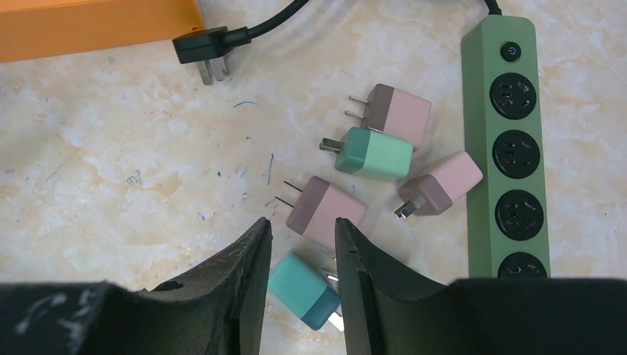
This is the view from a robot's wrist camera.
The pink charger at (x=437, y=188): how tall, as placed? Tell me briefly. It's 4.4 cm tall.
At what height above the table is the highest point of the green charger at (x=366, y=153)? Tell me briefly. It reaches 4.2 cm.
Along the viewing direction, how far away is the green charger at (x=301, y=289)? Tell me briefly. I'd say 19.9 cm.
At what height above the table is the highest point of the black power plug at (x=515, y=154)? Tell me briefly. It reaches 3.1 cm.
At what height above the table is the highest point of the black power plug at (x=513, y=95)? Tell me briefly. It reaches 3.2 cm.
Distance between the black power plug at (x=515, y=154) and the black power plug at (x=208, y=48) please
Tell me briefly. About 23.4 cm apart.
